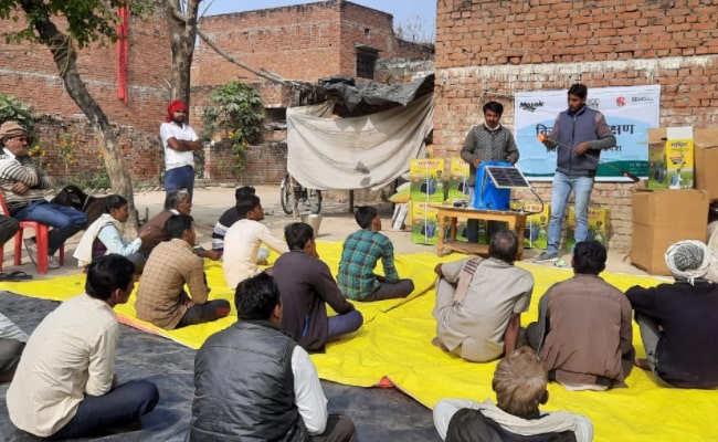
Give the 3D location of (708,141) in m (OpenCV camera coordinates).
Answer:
(3.64, -0.82, 6.46)

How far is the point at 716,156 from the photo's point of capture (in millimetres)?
6320

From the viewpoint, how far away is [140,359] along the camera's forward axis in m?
4.08

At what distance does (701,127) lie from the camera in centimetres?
754

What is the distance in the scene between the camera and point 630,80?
7855mm

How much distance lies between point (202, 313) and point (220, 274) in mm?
1933

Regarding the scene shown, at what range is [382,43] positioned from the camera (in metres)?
28.7

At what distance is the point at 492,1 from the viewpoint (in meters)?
8.59

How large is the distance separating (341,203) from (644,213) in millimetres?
9194

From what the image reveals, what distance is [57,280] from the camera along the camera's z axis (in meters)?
6.16

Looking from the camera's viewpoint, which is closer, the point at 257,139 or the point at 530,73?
the point at 530,73

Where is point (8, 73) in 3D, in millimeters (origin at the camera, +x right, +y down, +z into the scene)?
(-10688, -4494, 18922)

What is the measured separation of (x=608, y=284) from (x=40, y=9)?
24.2ft

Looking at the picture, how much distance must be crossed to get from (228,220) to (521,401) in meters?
5.16

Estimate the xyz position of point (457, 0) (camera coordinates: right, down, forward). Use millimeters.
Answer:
(1407, -3136, 8836)

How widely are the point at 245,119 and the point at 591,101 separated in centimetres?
1639

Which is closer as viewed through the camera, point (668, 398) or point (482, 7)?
point (668, 398)

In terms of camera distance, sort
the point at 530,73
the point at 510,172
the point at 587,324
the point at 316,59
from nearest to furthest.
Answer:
the point at 587,324, the point at 510,172, the point at 530,73, the point at 316,59

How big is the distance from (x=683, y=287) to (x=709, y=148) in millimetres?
3701

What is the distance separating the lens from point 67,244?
27.9ft

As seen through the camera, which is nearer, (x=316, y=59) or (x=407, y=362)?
(x=407, y=362)

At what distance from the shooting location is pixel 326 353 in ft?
13.9

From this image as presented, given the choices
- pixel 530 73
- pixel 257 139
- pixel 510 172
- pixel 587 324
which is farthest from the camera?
pixel 257 139
